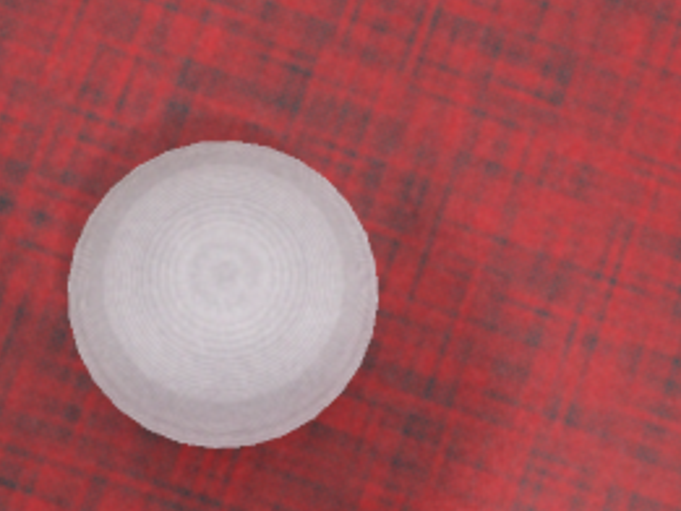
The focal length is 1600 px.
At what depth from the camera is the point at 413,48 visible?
0.316 metres

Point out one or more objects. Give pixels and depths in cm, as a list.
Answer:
- ball [223, 293]: 25.3 cm

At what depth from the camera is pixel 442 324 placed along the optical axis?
0.309 m

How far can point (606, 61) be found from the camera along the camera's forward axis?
1.045 feet

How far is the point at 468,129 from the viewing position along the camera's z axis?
0.314m
